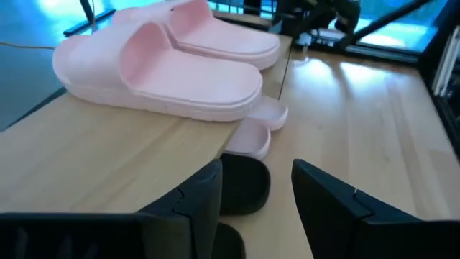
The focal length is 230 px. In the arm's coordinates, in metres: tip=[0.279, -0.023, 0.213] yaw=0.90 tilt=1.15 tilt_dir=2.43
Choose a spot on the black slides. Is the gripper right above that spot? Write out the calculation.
Black slides: pixel (244, 183)
Going straight down, the gripper lands: below the image
Offset right in the image ≈ 0.020 m
Offset up in the image ≈ 0.118 m
Image right, in the arm's axes = (cos(yaw), sin(yaw)) = (cos(0.90), sin(0.90)) = (0.622, 0.783)
Image up, in the arm's axes = (-sin(yaw), cos(yaw)) = (-0.783, 0.622)
Move = offset right · image right + offset up · image up = 0.020 · (0.622, 0.783) + 0.118 · (-0.783, 0.622) = (-0.080, 0.089) m
Goal = tip + move = (0.279, -0.023) + (-0.080, 0.089) = (0.199, 0.066) m
Length of the move = √((-0.080)² + 0.089²) = 0.120 m
Lined up (within 0.02 m)? 0.120 ≥ 0.02, so no
